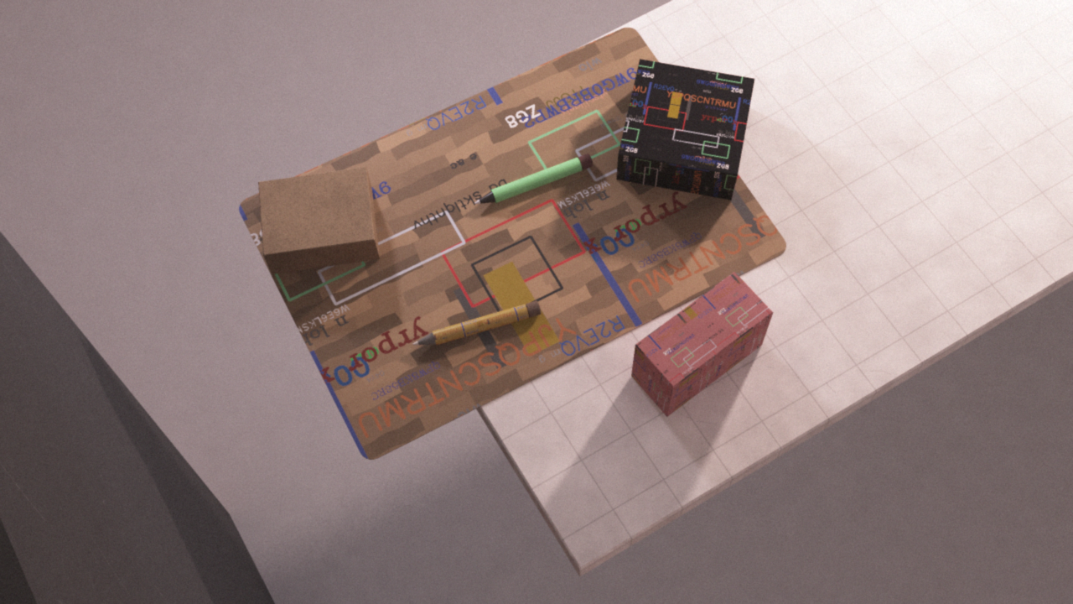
<question>Please compute the straight-line distance between the box seen at column 318, row 221 and the marker seen at column 481, row 324. Roughly is fine.</question>
<answer>Close to 0.2 metres.</answer>
<question>Depth to the box seen at column 318, row 221, please. Roughly is fine.</question>
<answer>Roughly 1.3 metres.</answer>
<question>Who is nearer to the camera, the marker seen at column 481, row 324 or point column 739, row 523?</question>
<answer>the marker seen at column 481, row 324</answer>
<question>Order point column 685, row 73 and point column 322, row 149 by distance to the camera: which is closest?</question>
<answer>Closer: point column 685, row 73</answer>
<question>In this picture, how far from the camera is point column 772, row 351? Roughly is fine.</question>
<answer>Maybe 1.3 metres.</answer>
<question>distance from camera to point column 381, row 512? Roughly is fine.</question>
<answer>Estimated at 2.0 metres.</answer>
